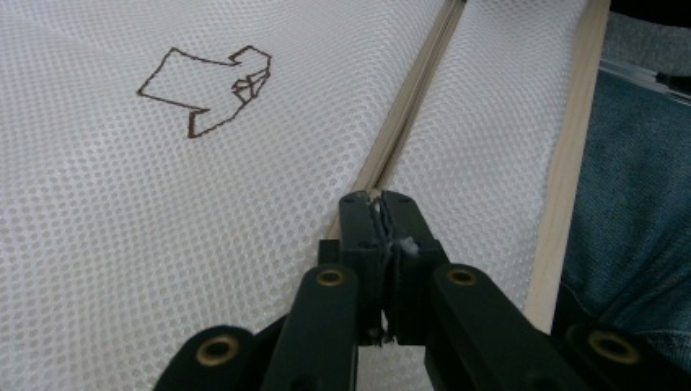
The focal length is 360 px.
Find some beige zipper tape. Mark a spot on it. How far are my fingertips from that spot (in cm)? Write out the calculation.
Where the fingertips would meet: at (375, 219), depth ≈ 11.4 cm
Beige zipper tape: at (564, 166), depth ≈ 17.3 cm
Forward = object depth - fingertip depth = 17.3 - 11.4 = 5.9 cm
Right of the fingertips ≈ 9.8 cm
Down from the fingertips ≈ -2.2 cm
Straight-line distance = √(forward² + right² + down²) = √(5.9² + 9.8² + (-2.2)²) = 11.6 cm
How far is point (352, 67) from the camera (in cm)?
19.0
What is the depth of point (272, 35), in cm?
20.9
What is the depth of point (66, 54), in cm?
19.5
